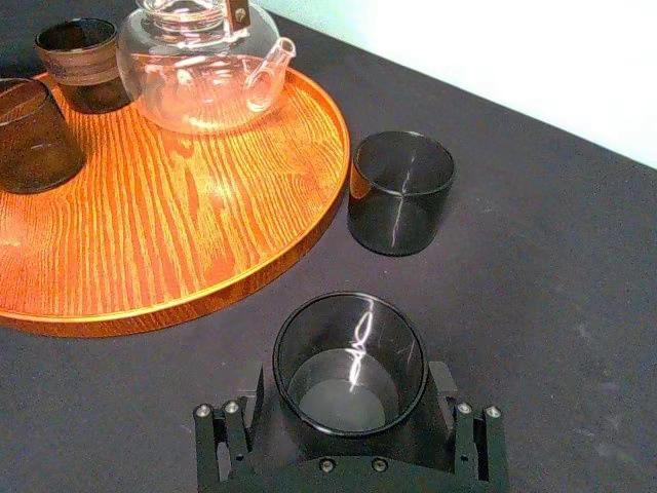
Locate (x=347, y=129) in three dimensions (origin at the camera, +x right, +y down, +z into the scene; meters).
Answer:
(0.016, -0.114, 0.374)

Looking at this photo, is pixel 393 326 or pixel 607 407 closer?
pixel 393 326

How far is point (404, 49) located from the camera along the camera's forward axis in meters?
0.455

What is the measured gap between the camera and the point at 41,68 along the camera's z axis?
1.442 feet

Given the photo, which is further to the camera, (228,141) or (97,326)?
(228,141)

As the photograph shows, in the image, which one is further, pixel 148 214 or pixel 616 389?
pixel 148 214

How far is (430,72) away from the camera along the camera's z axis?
1.483ft

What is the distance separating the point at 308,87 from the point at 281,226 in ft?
0.595

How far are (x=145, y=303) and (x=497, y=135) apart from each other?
1.076ft

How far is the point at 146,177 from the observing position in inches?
12.68

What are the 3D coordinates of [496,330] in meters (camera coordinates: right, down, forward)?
(0.100, 0.047, 0.244)

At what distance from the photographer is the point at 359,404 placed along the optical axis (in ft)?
0.693

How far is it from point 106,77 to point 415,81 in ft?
0.987

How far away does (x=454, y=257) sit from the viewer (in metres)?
0.280

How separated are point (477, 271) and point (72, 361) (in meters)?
0.254

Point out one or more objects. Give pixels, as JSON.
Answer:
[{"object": "glass", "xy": [348, 357]}]

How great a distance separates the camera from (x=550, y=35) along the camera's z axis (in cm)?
35.2

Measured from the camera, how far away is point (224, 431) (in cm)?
15.0
